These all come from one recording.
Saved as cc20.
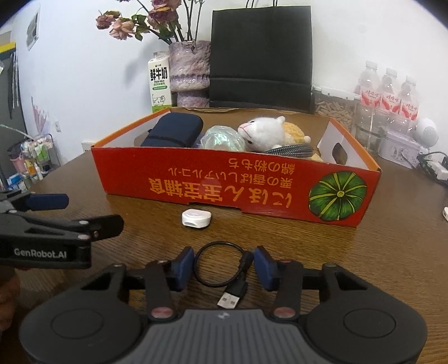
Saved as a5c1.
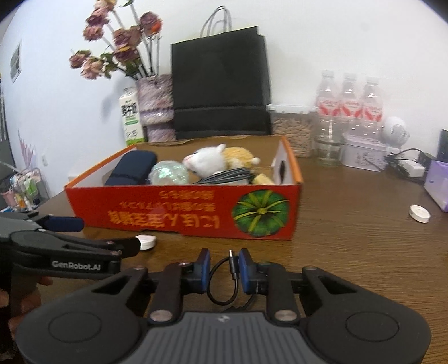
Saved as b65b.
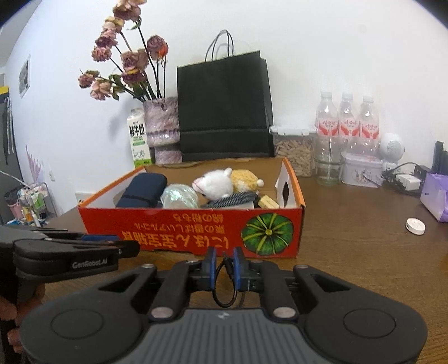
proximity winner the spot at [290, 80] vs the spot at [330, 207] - the spot at [330, 207]
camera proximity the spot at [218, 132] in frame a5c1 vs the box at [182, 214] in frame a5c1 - the box at [182, 214] in frame a5c1
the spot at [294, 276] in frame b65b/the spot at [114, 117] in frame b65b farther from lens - the spot at [114, 117] in frame b65b
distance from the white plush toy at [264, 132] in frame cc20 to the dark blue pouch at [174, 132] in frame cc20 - 12.4 cm
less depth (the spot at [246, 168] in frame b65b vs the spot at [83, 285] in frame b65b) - the spot at [83, 285] in frame b65b
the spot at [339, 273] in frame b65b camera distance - 20.3 cm
